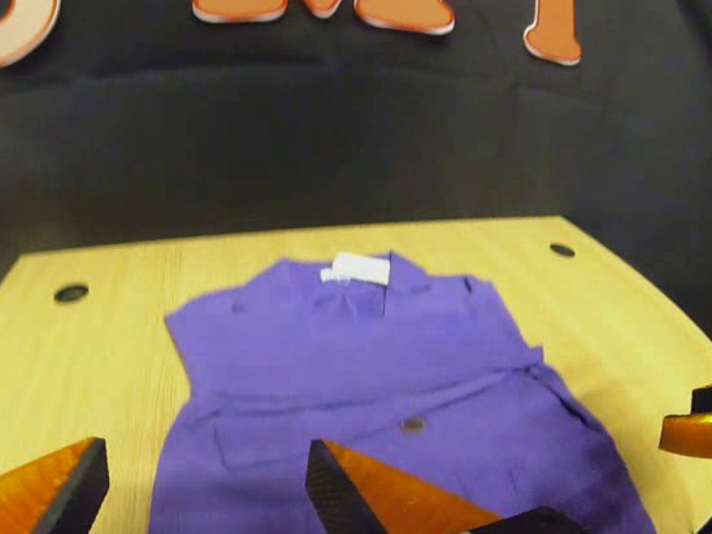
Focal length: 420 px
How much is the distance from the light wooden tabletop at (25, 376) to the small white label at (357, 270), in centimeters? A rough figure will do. Around 51cm.
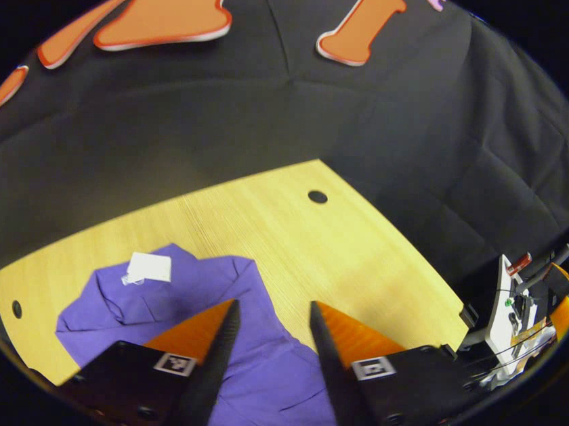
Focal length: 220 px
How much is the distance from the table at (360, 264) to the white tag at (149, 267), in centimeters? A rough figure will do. Around 46cm.
